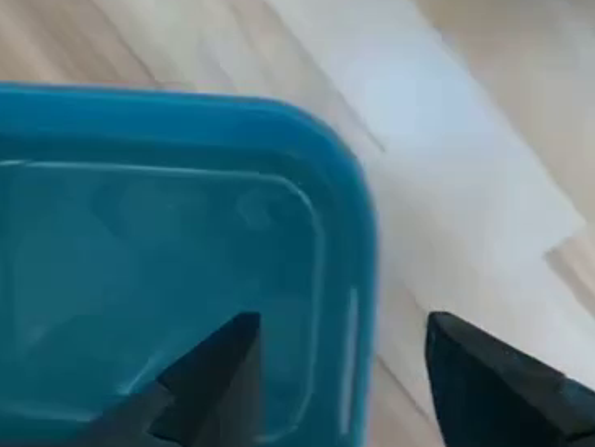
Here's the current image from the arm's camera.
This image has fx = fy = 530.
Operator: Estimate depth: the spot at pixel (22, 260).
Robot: It's 22.2 centimeters away.
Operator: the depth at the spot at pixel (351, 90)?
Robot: Roughly 21.7 centimeters.
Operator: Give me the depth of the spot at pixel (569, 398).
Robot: Around 6.8 centimeters.
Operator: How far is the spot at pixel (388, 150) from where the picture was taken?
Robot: Around 21.7 centimeters.
